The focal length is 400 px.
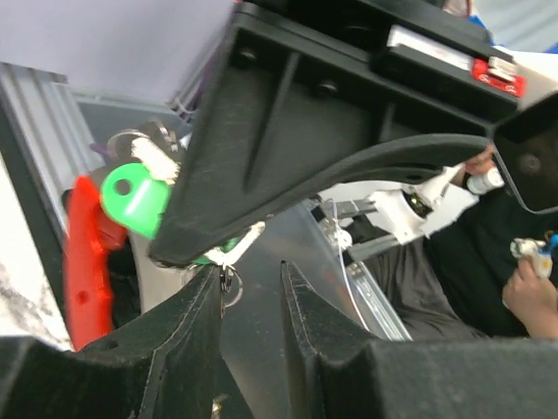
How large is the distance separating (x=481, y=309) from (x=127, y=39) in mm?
1017

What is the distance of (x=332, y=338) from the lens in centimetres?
7.6

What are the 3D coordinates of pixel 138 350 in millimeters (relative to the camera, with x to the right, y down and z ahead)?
(-24, 24, 68)

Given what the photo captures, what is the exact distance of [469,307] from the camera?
1052 mm

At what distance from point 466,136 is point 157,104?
25.80 inches

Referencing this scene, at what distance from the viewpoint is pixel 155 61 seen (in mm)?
632

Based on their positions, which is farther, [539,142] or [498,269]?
[498,269]

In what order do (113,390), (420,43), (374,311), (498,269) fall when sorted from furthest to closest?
(498,269) → (374,311) → (420,43) → (113,390)

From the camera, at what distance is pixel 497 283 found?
1.031 metres

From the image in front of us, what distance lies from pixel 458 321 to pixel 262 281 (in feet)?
2.310

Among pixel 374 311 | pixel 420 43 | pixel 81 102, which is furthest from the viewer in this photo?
pixel 374 311

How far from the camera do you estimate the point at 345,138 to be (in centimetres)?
14.4

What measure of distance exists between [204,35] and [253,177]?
57.9 centimetres

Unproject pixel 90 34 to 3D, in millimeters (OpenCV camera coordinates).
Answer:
(-259, -240, 539)

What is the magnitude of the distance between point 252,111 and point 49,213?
401 millimetres

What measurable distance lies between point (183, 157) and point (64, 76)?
1.850ft

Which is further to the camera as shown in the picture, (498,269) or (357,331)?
(498,269)

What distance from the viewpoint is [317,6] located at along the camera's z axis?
13.1 cm

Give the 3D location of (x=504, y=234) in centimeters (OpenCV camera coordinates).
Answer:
(59.1, 6.7, 105.3)

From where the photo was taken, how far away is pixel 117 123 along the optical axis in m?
0.609

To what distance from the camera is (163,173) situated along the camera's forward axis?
0.133m

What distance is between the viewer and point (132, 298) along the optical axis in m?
0.442
